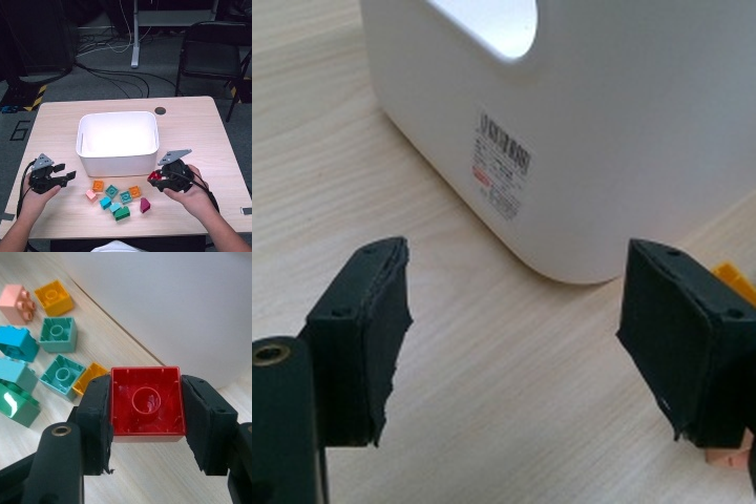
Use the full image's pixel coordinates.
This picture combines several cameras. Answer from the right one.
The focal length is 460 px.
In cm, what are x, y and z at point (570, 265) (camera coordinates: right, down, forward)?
(2.4, 0.5, 17.0)

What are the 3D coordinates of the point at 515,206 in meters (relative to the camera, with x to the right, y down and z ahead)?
(0.004, -0.016, 0.163)

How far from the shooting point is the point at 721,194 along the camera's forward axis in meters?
0.191

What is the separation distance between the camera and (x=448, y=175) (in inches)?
7.69

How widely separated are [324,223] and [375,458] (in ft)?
0.329

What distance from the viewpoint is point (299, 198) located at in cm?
19.9

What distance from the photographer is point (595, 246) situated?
16.0cm

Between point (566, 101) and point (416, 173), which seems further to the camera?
point (416, 173)

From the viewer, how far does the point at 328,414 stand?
0.243 feet

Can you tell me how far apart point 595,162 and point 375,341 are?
0.270ft

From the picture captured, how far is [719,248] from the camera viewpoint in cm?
21.7

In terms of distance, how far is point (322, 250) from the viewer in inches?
7.28

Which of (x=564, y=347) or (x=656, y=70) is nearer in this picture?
(x=656, y=70)

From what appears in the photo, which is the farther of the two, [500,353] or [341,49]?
[341,49]

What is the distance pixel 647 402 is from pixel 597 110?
0.351 ft

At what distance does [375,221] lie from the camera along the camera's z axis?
19.8 cm

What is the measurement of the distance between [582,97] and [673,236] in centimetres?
8.9
